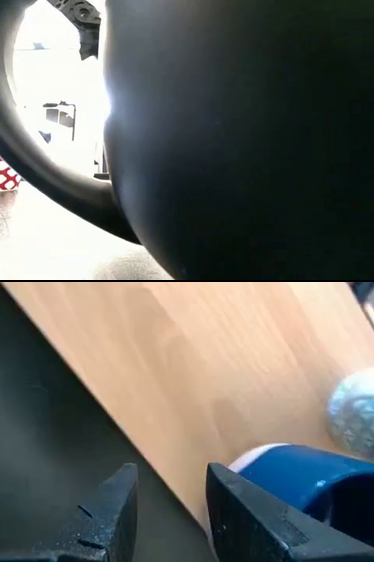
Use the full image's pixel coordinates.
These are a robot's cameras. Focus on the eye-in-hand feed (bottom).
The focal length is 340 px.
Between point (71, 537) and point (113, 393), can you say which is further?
point (113, 393)

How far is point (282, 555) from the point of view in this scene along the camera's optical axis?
61mm

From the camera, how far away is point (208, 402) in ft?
0.79

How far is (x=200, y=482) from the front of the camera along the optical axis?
0.24 m

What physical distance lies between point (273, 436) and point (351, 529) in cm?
8.3

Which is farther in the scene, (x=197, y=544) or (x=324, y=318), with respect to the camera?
(x=197, y=544)

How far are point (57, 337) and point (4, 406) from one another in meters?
0.08

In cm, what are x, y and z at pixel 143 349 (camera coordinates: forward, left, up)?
(22.5, 2.9, 4.8)

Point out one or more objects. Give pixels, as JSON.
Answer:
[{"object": "dark blue mug", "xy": [337, 488]}]

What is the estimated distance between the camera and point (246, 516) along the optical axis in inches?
2.93

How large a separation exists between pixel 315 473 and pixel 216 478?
0.366 ft

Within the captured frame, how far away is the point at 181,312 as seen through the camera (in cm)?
23.1

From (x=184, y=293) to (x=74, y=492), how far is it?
0.17 m

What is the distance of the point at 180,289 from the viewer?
0.753 feet

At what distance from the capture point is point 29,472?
24.9cm

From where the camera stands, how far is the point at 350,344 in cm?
27.4

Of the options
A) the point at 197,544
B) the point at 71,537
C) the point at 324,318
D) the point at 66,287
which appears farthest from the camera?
the point at 197,544

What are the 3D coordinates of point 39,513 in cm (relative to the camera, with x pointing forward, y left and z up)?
(25.3, 11.5, -7.1)
